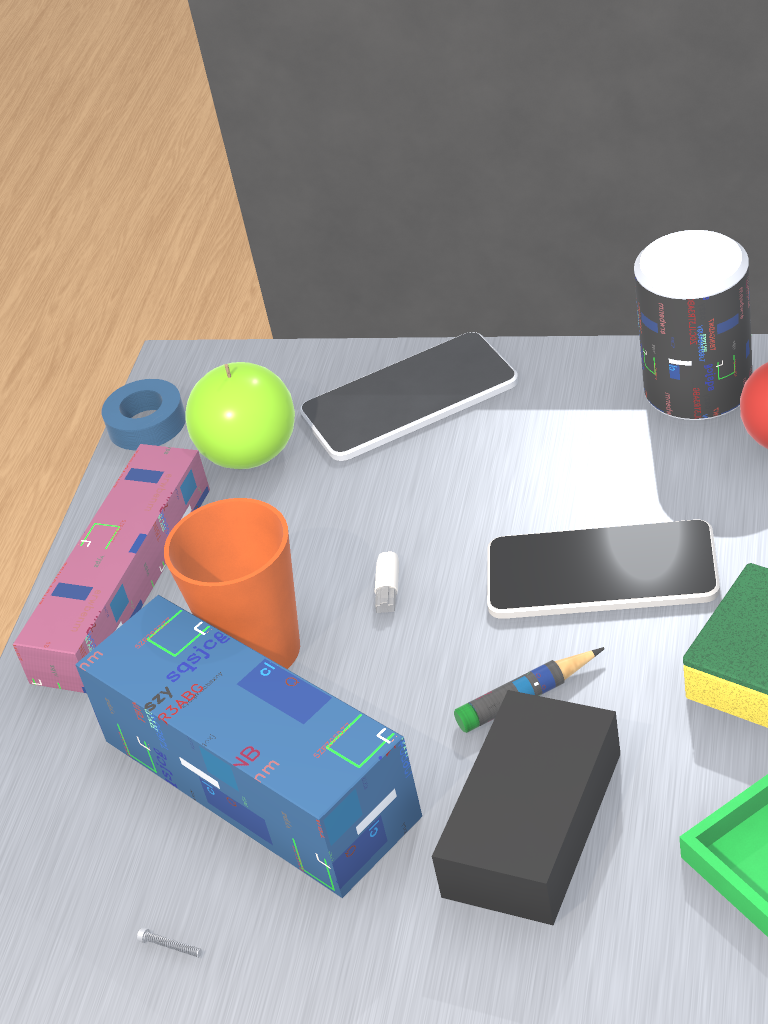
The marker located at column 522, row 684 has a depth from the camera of 1.071 m.
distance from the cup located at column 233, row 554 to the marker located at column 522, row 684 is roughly 0.199 m
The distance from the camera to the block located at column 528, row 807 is 0.977 m.
